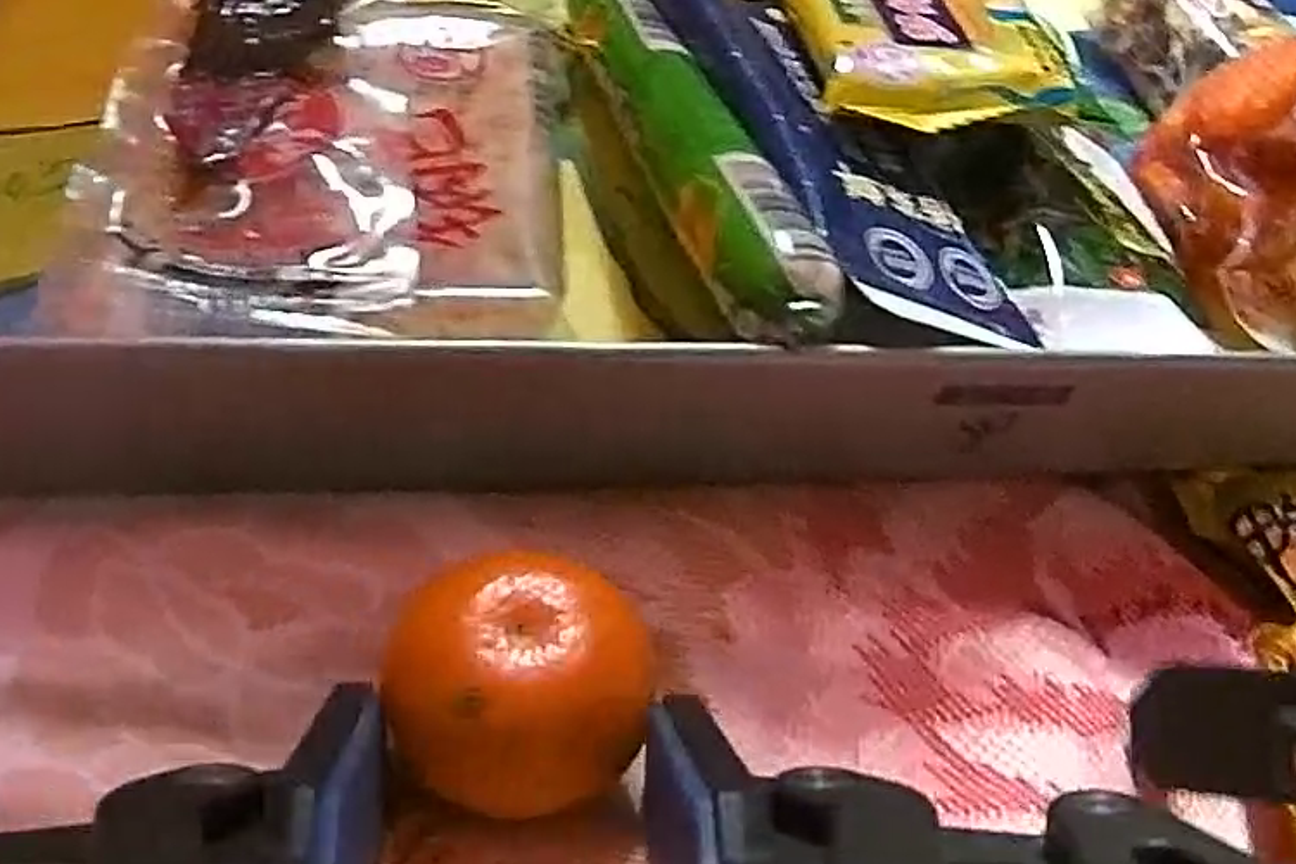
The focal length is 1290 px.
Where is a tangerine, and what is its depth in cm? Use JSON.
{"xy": [519, 681], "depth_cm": 13.3}
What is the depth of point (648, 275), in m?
0.206
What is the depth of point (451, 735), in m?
0.135
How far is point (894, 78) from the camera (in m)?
0.212
